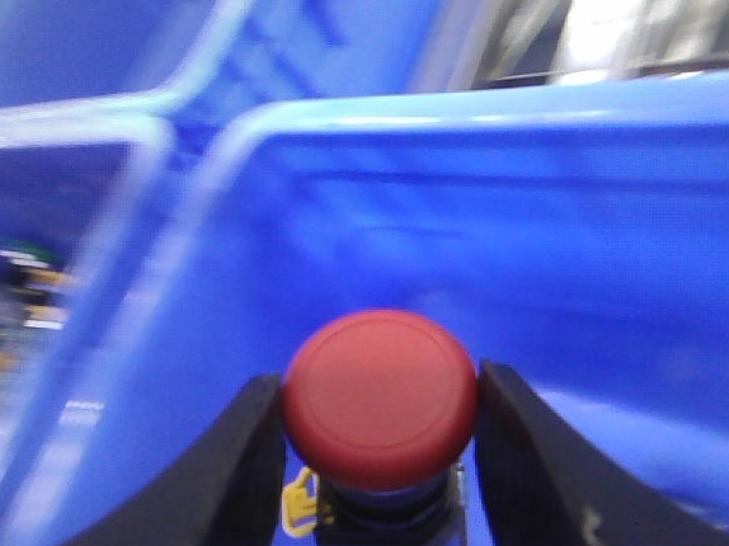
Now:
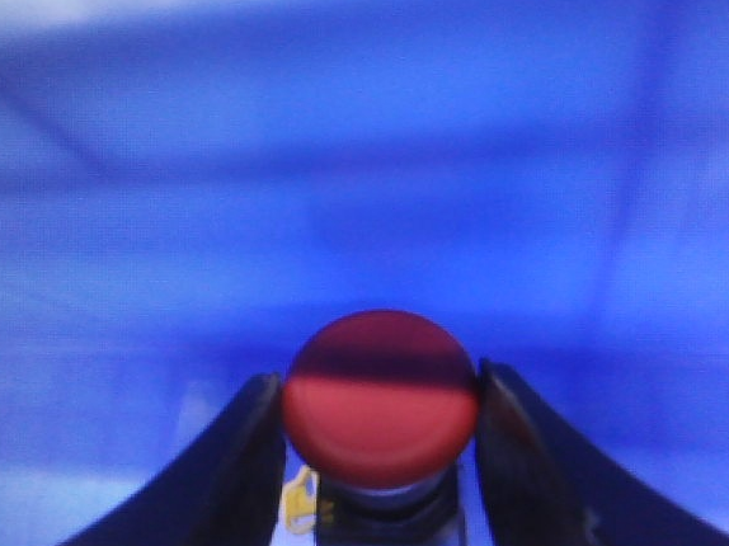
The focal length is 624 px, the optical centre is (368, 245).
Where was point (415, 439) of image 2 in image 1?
moved
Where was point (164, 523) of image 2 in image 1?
on the gripper
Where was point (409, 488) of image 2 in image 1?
moved
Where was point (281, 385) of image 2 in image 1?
on the gripper
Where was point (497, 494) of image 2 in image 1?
on the gripper
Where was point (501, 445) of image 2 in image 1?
on the gripper
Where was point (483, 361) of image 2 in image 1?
on the gripper
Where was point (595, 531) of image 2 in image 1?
on the gripper
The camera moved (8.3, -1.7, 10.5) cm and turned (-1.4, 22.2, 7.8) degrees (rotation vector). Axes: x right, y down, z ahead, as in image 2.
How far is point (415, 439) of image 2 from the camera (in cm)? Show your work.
Match in image 1: it moved, so can't triangulate
Estimated depth ≈ 10.4 cm
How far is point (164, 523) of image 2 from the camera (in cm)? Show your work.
Match in image 1: it moves with the camera, so can't triangulate
Estimated depth ≈ 7.0 cm
